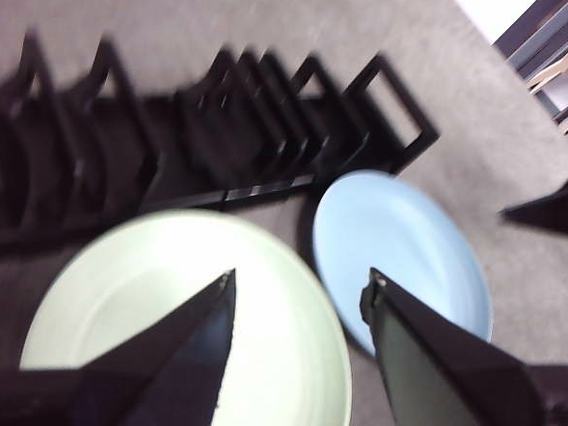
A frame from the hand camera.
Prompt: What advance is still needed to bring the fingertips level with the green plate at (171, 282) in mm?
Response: 156

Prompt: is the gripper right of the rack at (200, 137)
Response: Yes.

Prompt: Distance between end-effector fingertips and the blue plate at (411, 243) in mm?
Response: 345

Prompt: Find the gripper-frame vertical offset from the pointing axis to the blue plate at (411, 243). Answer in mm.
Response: down 135

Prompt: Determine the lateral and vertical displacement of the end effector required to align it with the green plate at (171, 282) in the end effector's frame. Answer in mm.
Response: left 93; down 96

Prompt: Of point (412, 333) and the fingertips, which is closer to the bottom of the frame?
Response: Point (412, 333).

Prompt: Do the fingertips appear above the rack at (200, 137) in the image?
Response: No.

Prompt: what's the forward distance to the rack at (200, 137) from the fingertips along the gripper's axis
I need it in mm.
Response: 251

